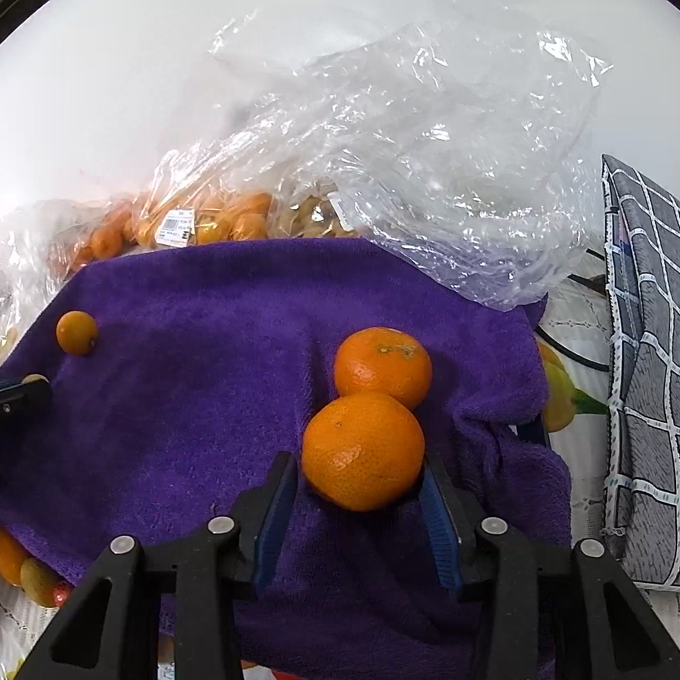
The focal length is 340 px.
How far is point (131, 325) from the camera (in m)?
0.205
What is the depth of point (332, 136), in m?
0.225
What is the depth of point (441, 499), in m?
0.086
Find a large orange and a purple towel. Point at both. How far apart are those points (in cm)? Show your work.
Large orange: pixel (364, 443), depth ≈ 9.9 cm
Purple towel: pixel (208, 371), depth ≈ 17.3 cm
Gap in the image plane ≈ 8.7 cm
Depth gap = 17.3 − 9.9 = 7.4 cm
Straight-line distance = √(gap in the image plane² + depth gap²) = √(8.7² + 7.4²) = 11.4 cm
